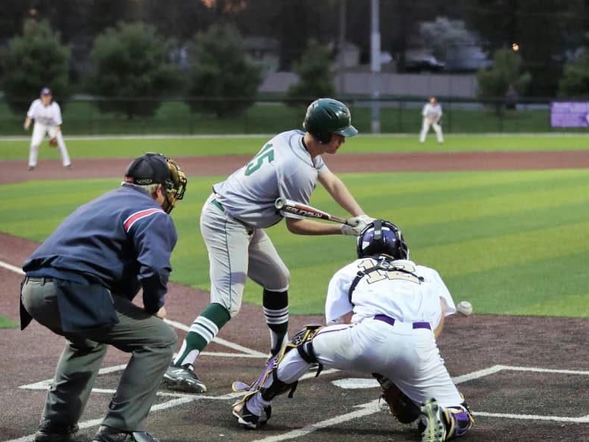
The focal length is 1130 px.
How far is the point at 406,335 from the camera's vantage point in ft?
21.1

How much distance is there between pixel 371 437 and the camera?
672 centimetres

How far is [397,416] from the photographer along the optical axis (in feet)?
22.4

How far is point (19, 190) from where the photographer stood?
2408cm

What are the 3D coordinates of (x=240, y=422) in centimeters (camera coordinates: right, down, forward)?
(-34, 124, 696)

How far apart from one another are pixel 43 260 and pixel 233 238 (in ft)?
6.79

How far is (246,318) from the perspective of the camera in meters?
11.1

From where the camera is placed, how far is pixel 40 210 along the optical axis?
20.3 meters

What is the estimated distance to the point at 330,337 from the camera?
21.5ft

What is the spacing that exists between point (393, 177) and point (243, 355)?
17475 millimetres

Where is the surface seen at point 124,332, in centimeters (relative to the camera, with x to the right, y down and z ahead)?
(-97, 63, 639)

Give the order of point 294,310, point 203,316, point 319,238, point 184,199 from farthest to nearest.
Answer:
point 184,199 > point 319,238 > point 294,310 > point 203,316

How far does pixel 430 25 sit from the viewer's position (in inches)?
3115

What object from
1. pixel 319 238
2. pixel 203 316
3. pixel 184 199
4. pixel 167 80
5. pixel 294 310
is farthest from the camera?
pixel 167 80

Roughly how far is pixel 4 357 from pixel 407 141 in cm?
3637

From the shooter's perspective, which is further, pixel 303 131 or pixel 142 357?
pixel 303 131

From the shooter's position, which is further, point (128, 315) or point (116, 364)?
point (116, 364)

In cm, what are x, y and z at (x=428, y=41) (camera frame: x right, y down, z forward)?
(934, -1249, 7941)

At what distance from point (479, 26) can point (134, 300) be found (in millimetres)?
68834

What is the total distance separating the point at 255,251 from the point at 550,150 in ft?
102

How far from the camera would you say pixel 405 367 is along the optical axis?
254 inches

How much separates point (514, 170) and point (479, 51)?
167 ft

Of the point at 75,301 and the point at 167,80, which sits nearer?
the point at 75,301
